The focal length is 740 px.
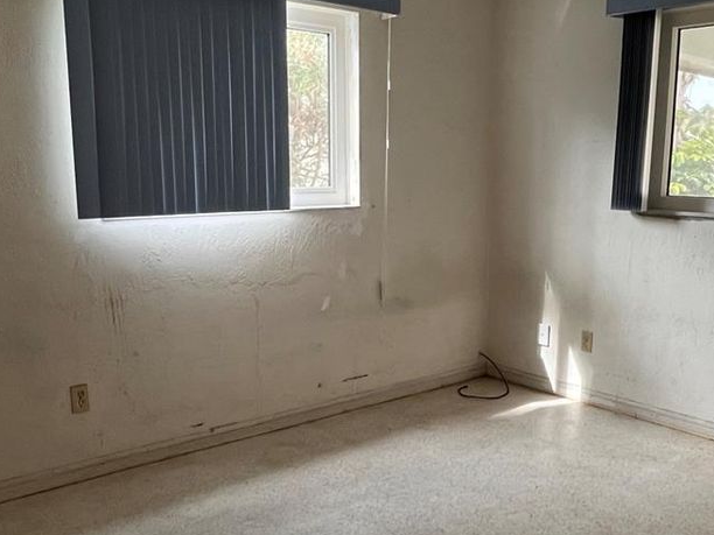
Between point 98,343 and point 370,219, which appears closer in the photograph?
point 98,343

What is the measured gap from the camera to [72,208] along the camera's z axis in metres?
2.72

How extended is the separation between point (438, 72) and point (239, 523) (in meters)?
2.40

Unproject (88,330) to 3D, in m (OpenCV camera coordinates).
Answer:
(-0.99, 0.24, 2.81)

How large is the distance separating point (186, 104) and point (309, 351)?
1235mm

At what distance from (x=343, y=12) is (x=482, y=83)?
94cm

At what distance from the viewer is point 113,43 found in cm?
269

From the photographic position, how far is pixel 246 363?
324 cm

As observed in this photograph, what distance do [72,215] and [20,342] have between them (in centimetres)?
48

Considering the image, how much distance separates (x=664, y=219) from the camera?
10.9ft

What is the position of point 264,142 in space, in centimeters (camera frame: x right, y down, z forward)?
(-37, -51, 308)

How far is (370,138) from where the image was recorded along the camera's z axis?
11.7ft

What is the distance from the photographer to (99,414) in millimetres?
2860

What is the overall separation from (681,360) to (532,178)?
1.20 metres

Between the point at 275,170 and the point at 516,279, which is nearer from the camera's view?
the point at 275,170

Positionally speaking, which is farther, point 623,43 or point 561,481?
point 623,43

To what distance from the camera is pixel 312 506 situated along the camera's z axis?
2.61 meters

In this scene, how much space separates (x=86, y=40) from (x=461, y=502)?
6.78 ft

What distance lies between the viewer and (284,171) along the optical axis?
3.16 m

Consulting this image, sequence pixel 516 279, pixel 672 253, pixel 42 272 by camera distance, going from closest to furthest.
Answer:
pixel 42 272 → pixel 672 253 → pixel 516 279

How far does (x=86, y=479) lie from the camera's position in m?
2.85

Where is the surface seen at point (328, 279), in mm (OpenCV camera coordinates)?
(-130, 56, 3470)

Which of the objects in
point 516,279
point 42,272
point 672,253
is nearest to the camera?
point 42,272
